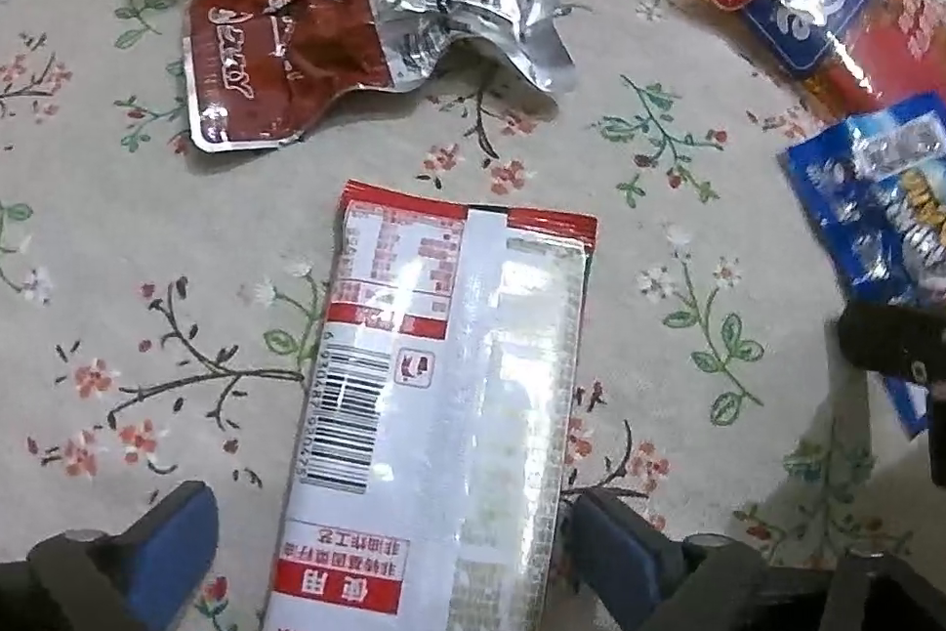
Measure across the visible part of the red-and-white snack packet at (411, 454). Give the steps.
Real size ≈ 5.7 cm
Edge pixels: (300, 437), (560, 479)
Size in pixels = sqrt((560 - 300)^2 + (479 - 437)^2) = 263 px
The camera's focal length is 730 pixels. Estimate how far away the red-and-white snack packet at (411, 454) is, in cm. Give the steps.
Distance from the camera = focal length * real size / size in pixels = 730 * 5.7 / 263 = 15.8 cm
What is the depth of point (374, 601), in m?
0.145
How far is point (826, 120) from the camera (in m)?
0.190
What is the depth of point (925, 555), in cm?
15.1
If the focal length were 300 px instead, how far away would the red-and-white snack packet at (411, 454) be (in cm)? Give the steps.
Distance from the camera = focal length * real size / size in pixels = 300 * 5.7 / 263 = 6.5 cm
